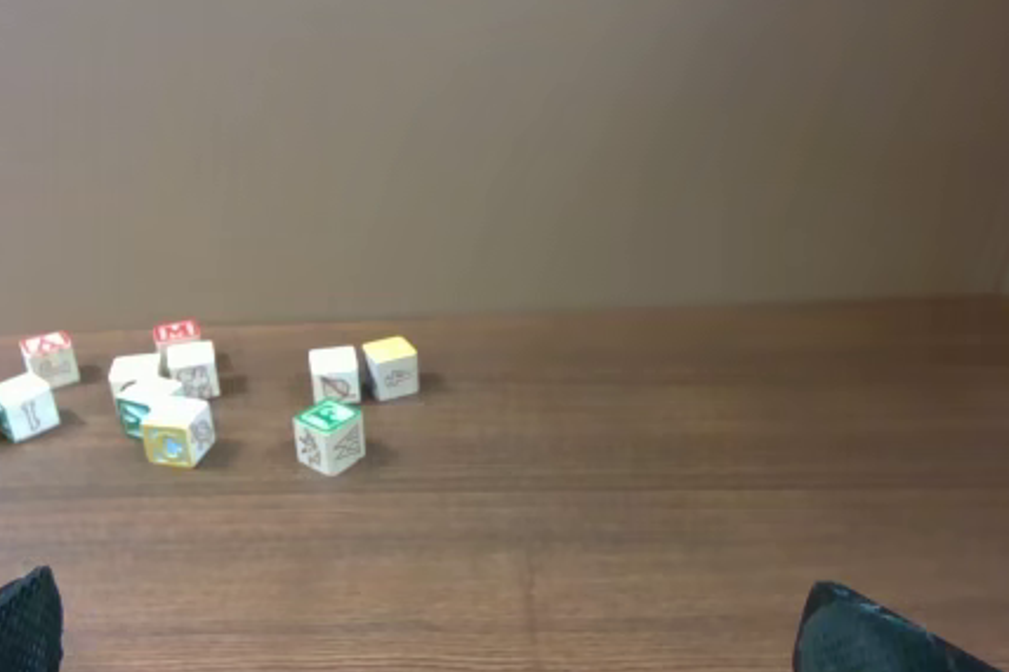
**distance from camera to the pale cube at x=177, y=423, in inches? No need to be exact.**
Roughly 17 inches from the viewpoint.

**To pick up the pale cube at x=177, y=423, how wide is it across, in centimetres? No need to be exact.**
About 4 centimetres.

